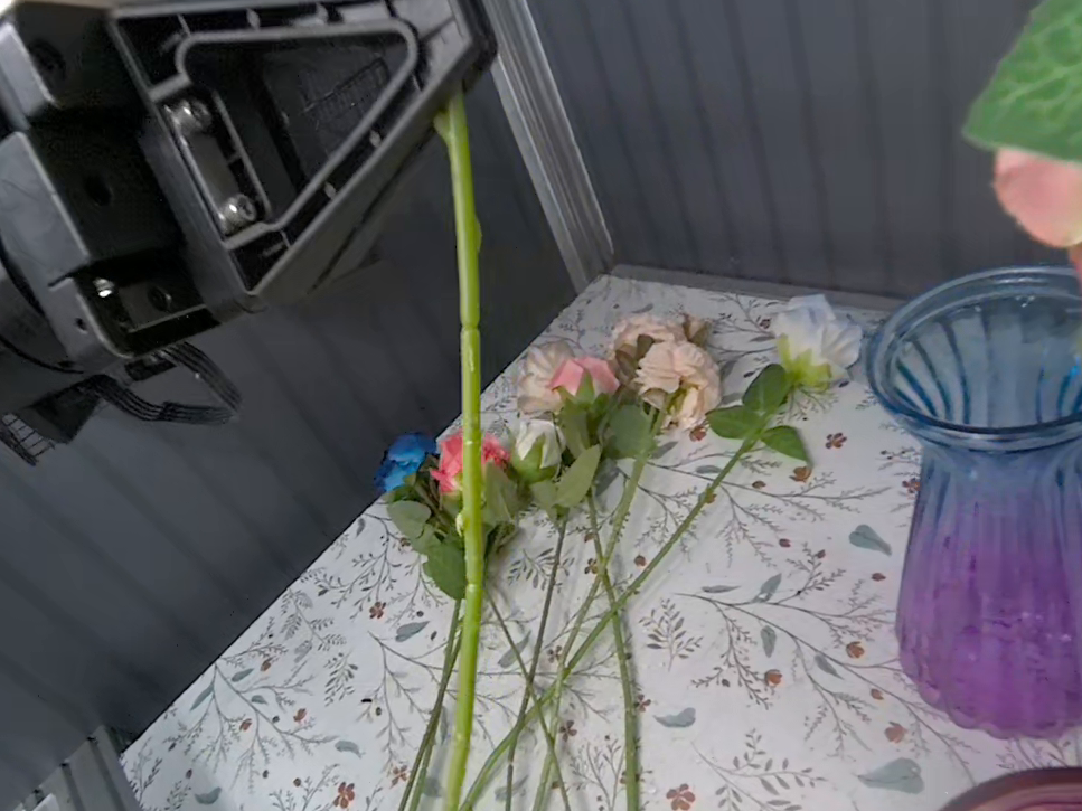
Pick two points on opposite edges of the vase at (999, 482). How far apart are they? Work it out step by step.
Physical size ≈ 22.5 cm
Opposite edges: (976, 275), (1029, 735)
Size in pixels = √((1029 - 976)² + (735 - 275)²) = 463 px
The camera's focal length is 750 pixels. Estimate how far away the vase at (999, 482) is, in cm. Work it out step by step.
Distance from the camera = focal length × physical size / size in pixels = 750 × 22.5 / 463 = 36.4 cm
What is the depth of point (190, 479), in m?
0.721
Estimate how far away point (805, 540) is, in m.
0.548
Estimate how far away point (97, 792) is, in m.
0.671
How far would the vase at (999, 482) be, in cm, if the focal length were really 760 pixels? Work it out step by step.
Distance from the camera = focal length × physical size / size in pixels = 760 × 22.5 / 463 = 36.9 cm
